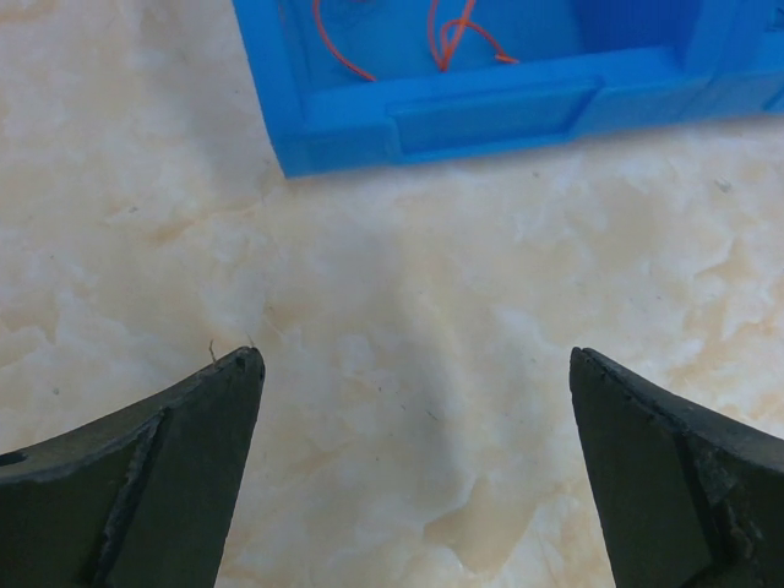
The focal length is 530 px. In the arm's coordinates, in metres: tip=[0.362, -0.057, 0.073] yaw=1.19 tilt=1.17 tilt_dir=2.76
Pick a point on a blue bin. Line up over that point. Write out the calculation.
Blue bin: pixel (633, 64)
Spot straight below the gripper: (415, 388)
Offset right in the picture ≈ 0.075 m
Offset up in the picture ≈ 0.101 m
Picture right, in the arm's axes = (cos(yaw), sin(yaw)) = (cos(1.19), sin(1.19)) = (0.372, 0.928)
Picture up, in the arm's axes = (-sin(yaw), cos(yaw)) = (-0.928, 0.372)
Move = offset right * picture right + offset up * picture up = 0.075 * (0.372, 0.928) + 0.101 * (-0.928, 0.372) = (-0.066, 0.107) m
Target = tip + move = (0.362, -0.057) + (-0.066, 0.107) = (0.296, 0.050) m
Length of the move = sqrt((-0.066)^2 + 0.107^2) = 0.126 m
Lined up to begin with (within 0.02 m)? 0.126 >= 0.02, so no
